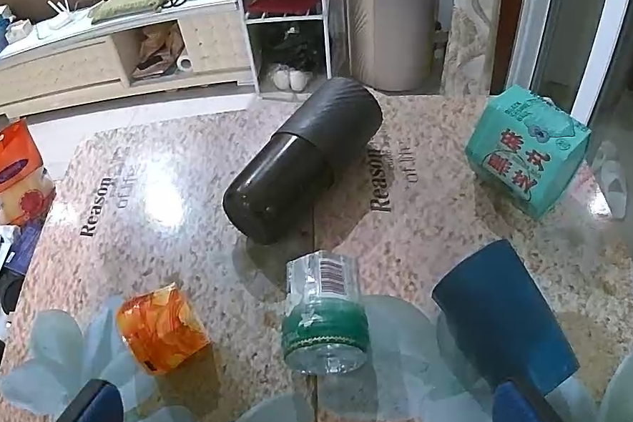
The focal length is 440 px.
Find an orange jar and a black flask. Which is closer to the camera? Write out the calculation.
Orange jar: pixel (163, 331), depth ≈ 31.0 cm
Black flask: pixel (301, 163), depth ≈ 38.4 cm
Comparison: 31.0 < 38.4
Closer to the camera: orange jar
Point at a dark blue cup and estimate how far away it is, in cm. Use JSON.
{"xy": [505, 324], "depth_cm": 28.6}
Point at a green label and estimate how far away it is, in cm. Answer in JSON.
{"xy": [326, 320], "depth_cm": 29.8}
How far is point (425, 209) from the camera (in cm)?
42.3
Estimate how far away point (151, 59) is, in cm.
184.1
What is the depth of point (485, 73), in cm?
145.1
